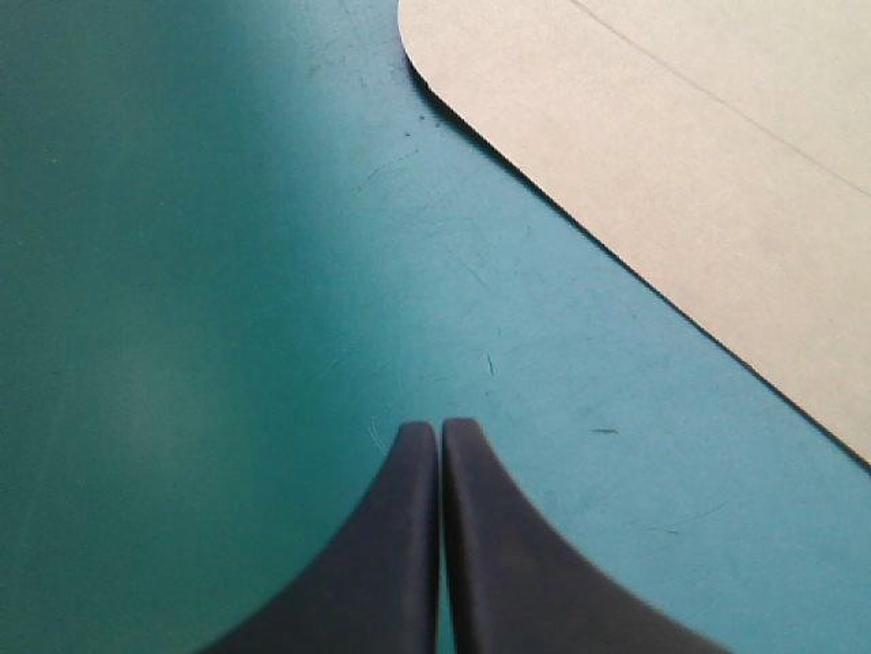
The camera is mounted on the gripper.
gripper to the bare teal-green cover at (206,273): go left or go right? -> left
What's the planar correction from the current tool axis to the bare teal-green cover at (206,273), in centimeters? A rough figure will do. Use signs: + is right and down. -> [-10, 3]
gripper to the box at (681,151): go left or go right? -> right
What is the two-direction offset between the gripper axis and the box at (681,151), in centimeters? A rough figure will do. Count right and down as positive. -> [12, -2]
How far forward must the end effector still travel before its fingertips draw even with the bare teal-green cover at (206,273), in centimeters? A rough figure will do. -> 20
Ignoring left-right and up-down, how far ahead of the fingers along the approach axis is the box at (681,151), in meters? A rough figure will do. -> 0.23
